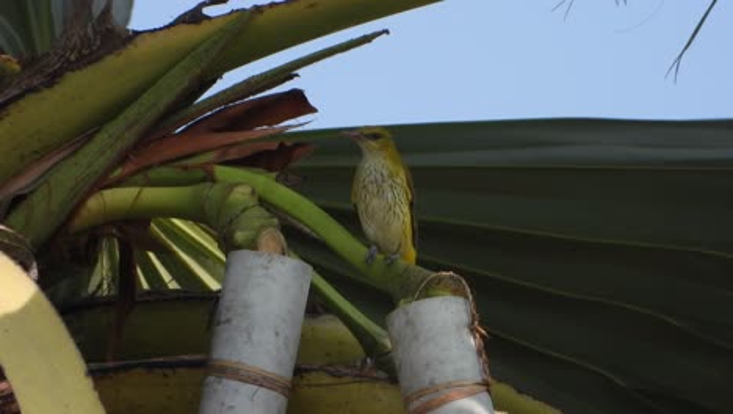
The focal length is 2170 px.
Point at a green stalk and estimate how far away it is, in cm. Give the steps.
Location: (312, 220)
Endpoints: (143, 173), (462, 295)
Size in the image = √((462 - 143)² + (295 - 173)²) = 342 px
Actual size ≈ 44.1 cm
Depth = focal length × actual size / size in the image = 2170 × 44.1 / 342 = 279.8 cm
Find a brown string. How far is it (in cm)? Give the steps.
Location: (475, 320)
Endpoints: (439, 272), (491, 391)
Size in the image = √((491 - 439)² + (391 - 272)²) = 130 px
Actual size ≈ 15.2 cm
Depth = focal length × actual size / size in the image = 2170 × 15.2 / 130 = 253.7 cm
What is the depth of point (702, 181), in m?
3.755
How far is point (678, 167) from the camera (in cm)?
374.6
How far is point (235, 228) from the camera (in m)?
2.714
